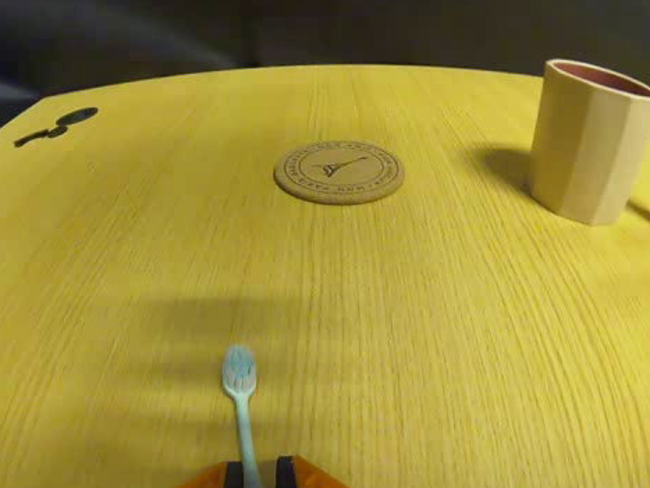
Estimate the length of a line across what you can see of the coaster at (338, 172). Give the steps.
Real span ≈ 8.9 cm
Edges: (273, 173), (402, 173)
Span in the image = 402 - 273 = 129 px
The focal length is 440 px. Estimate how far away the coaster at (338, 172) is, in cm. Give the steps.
Distance = focal length * real span / span in the image = 440 * 8.9 / 129 = 30.4 cm
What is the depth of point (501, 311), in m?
0.188
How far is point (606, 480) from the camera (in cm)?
11.7
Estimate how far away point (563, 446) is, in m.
0.133
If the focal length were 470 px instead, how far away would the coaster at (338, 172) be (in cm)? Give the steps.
Distance = focal length * real span / span in the image = 470 * 8.9 / 129 = 32.4 cm
